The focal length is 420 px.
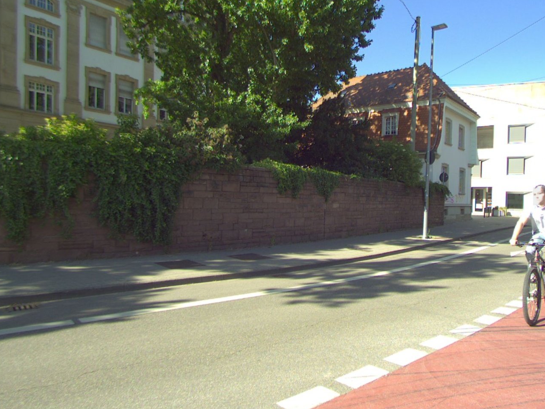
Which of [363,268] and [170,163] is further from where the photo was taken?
[170,163]

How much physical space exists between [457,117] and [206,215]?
24.0 m

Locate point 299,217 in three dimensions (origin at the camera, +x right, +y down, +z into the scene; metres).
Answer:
(0.95, 0.42, 14.44)

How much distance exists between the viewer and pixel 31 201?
938 centimetres

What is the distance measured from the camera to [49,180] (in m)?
9.47

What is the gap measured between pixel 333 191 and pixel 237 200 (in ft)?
15.6

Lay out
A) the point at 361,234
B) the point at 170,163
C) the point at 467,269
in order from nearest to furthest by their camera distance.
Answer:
1. the point at 467,269
2. the point at 170,163
3. the point at 361,234

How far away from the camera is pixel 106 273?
28.0 ft

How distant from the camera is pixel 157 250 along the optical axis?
11035 mm

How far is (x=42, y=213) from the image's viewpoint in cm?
939

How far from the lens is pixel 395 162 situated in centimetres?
2047

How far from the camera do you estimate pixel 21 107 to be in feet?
92.1

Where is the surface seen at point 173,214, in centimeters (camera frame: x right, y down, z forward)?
(-247, 26, 1087)

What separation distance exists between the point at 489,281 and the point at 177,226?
758 centimetres

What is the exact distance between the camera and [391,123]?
28528 mm

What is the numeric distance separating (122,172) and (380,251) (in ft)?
25.0

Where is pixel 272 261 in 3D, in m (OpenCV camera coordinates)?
(0.02, 1.37, 10.52)

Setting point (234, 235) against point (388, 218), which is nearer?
point (234, 235)

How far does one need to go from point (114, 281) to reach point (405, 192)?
638 inches

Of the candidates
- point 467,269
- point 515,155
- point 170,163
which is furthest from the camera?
point 515,155

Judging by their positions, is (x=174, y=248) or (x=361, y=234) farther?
(x=361, y=234)

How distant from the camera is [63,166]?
9619 millimetres

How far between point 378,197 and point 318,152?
3354 millimetres
